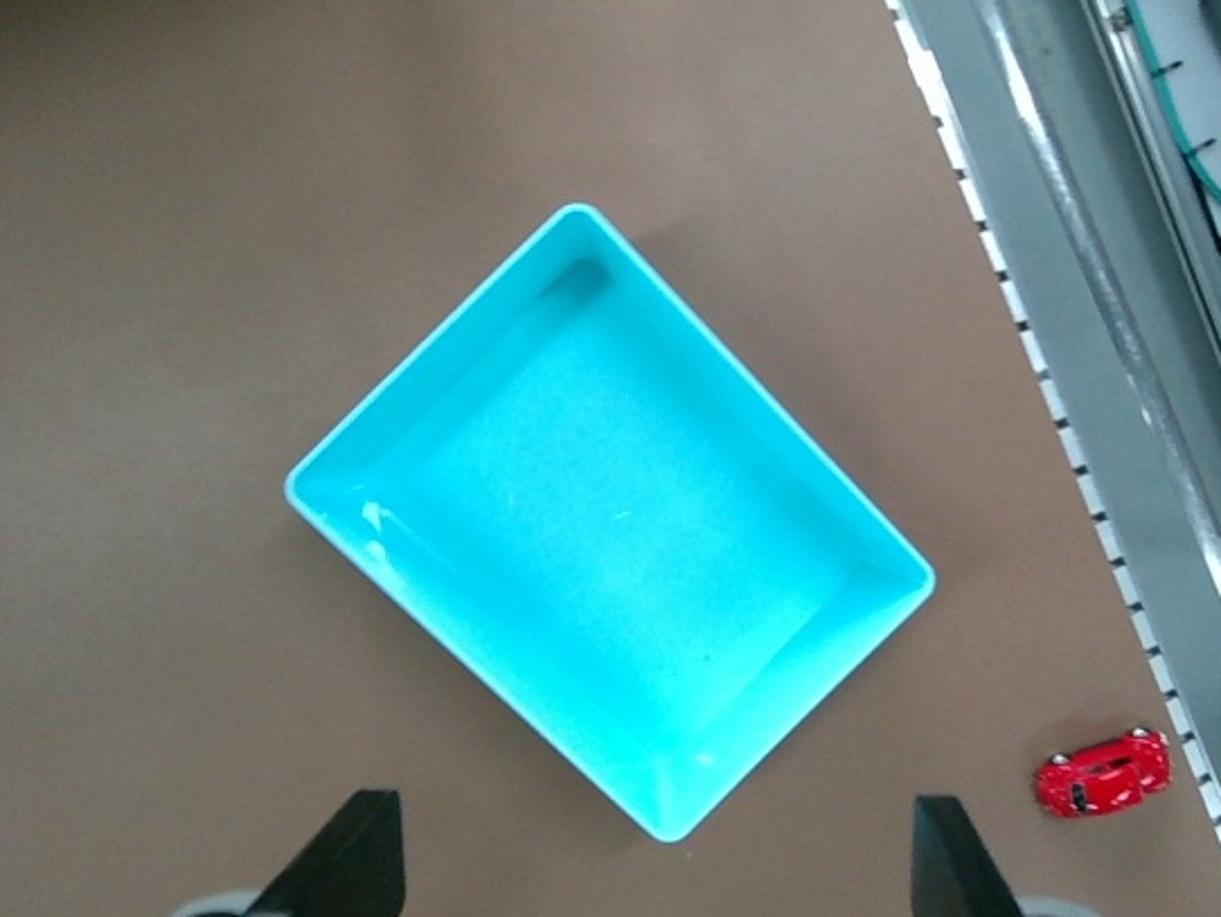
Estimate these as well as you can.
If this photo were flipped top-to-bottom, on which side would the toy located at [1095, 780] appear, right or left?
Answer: right
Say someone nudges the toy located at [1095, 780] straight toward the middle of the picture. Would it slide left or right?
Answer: left
